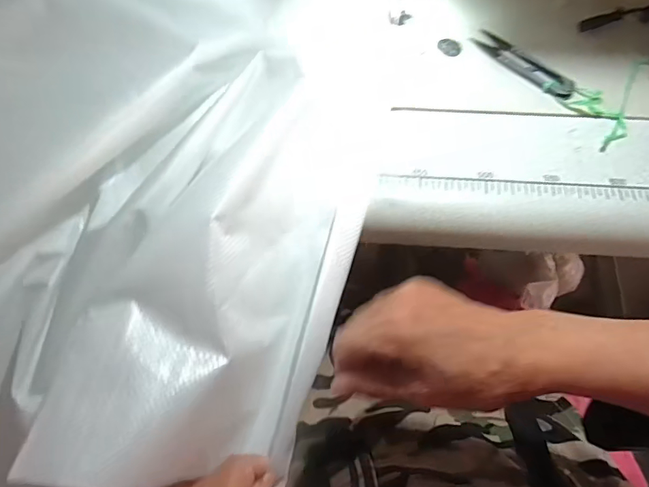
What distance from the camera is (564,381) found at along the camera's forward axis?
9.56 inches

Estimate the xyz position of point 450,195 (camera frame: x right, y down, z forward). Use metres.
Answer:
(0.097, -0.036, 0.344)

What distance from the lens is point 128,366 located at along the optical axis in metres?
0.247

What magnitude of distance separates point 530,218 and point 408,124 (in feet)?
0.392

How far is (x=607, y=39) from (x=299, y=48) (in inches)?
10.77

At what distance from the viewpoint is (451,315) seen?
261mm

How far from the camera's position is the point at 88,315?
0.856 feet

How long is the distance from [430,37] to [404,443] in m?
0.359

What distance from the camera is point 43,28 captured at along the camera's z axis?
305 mm

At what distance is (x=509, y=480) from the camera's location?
13.03 inches

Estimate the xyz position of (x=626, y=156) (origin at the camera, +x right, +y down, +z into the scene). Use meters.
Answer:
(0.235, -0.067, 0.342)

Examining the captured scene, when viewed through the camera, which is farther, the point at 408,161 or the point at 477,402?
the point at 408,161

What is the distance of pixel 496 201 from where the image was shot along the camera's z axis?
13.37 inches

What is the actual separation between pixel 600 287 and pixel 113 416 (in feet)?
2.861

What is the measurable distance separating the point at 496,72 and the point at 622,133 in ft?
0.367

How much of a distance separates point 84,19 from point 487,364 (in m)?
0.327

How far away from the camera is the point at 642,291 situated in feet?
2.682

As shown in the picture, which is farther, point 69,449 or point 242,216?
point 242,216

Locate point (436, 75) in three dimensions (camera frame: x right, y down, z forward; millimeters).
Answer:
(98, -144, 389)

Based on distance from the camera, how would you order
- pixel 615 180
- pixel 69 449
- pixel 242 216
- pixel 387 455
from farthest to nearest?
pixel 387 455 → pixel 615 180 → pixel 242 216 → pixel 69 449

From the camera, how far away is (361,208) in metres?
0.339

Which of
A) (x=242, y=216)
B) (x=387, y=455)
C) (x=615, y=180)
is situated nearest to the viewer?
(x=242, y=216)
